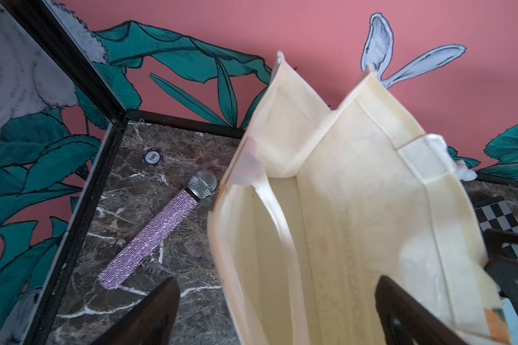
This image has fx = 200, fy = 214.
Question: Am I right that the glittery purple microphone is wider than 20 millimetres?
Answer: Yes.

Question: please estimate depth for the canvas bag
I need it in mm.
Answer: Approximately 274 millimetres.

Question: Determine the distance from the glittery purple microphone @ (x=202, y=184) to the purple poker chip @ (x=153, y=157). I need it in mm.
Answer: Approximately 138 millimetres.

